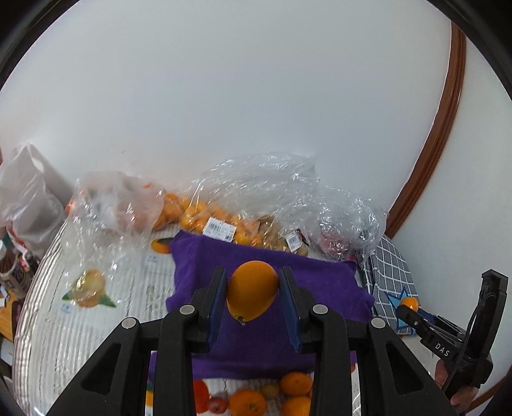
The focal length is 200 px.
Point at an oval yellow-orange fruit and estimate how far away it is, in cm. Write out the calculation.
Position in the image: (253, 286)
Edges: (231, 276), (270, 305)
Span in pixels = √((270 − 231)² + (305 − 276)²) = 49 px
True span ≈ 2.9 cm
Depth = focal length × true span ÷ span in pixels = 200 × 2.9 ÷ 49 = 11.8 cm
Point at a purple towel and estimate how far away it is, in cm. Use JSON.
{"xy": [256, 350], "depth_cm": 22.8}
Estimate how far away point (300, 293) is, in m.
0.090
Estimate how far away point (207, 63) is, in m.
0.285
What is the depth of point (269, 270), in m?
0.117
